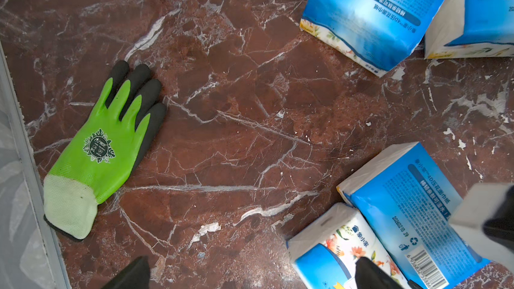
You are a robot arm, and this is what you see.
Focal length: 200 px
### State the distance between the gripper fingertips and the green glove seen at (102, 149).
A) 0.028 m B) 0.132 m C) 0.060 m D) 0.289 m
D

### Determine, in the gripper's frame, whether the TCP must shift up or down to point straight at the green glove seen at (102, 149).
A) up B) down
B

